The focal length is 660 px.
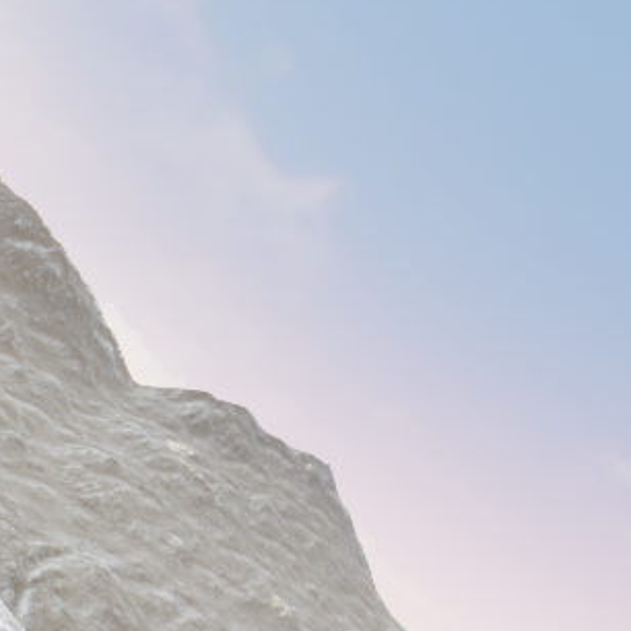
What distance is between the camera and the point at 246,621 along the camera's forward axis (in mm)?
56581

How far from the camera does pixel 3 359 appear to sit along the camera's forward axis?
2916 inches

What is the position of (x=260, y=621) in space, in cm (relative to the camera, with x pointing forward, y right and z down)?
(6033, -529, 2979)

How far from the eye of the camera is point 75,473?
59333 millimetres

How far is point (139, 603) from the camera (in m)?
44.0

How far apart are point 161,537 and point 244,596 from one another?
34.7 ft

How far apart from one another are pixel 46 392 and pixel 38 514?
3203cm

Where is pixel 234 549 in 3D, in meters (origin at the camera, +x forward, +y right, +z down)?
(73.80, -9.60, 27.67)

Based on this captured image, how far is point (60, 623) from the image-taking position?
1294 inches

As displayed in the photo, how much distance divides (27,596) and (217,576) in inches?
1250

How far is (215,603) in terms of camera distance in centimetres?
5496

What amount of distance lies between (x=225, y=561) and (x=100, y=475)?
16.7 m

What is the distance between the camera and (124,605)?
41301 mm

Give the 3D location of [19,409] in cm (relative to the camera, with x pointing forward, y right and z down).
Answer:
(6336, -3026, 972)

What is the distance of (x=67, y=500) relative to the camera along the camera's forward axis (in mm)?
53368

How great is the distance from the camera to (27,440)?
5789 cm
